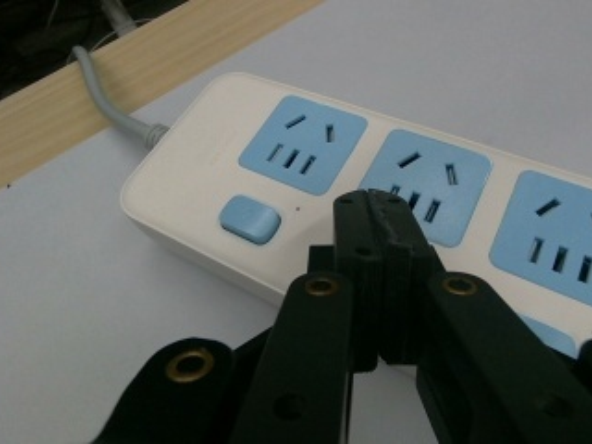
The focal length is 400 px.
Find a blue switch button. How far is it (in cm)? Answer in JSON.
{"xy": [250, 219], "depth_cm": 12.0}
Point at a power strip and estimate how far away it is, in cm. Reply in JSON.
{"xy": [585, 250], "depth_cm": 10.7}
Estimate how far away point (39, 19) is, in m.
1.303
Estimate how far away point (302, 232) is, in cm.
11.9
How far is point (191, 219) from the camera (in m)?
0.126
